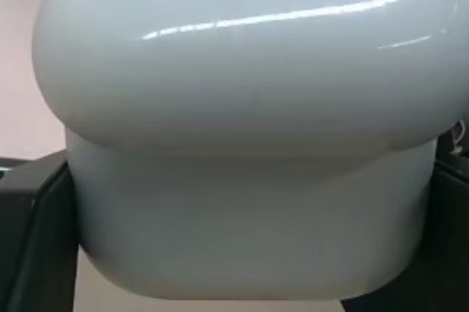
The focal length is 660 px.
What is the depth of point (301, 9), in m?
0.073
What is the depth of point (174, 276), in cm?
9.3
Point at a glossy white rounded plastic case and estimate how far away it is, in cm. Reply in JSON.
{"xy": [254, 115], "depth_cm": 7.3}
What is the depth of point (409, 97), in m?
0.072
